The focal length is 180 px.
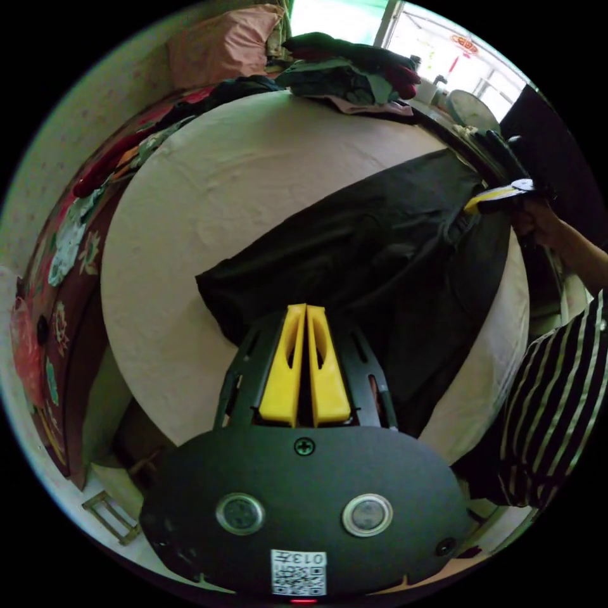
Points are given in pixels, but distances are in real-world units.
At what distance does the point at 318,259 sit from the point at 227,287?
0.354 ft

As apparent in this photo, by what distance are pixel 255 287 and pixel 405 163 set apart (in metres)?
0.396

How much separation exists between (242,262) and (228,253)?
3.1 centimetres

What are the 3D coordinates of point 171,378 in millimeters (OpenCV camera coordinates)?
(-166, 86, 169)

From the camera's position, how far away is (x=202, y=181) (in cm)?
22.0

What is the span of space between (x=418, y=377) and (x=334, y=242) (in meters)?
0.198

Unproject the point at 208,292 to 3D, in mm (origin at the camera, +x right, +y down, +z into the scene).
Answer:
(-106, -17, 173)

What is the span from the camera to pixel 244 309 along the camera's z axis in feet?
0.595

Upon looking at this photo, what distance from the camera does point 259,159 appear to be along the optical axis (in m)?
0.236

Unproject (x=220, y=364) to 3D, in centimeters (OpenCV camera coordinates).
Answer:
(-9.7, 6.3, 17.8)

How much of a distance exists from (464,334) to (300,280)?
0.250m

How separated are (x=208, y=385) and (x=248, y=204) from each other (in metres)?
0.239

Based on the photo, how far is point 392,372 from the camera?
184mm

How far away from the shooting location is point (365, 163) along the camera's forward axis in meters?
0.254

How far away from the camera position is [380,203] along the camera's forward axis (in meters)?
0.235

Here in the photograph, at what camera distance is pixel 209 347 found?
181 millimetres

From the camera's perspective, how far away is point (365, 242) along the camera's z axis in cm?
21.6

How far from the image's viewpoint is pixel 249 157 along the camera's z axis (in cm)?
23.6
